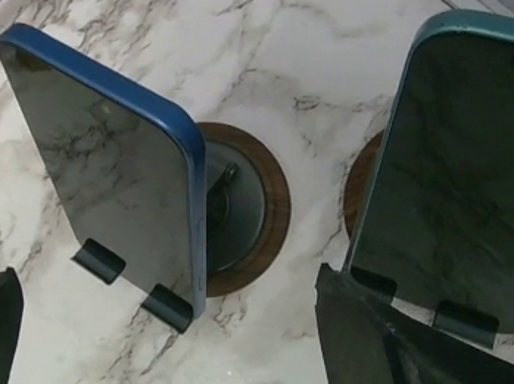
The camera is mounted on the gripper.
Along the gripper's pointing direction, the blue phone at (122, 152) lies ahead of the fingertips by 4.2 cm.
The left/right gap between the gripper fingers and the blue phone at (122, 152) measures 1.4 cm left.
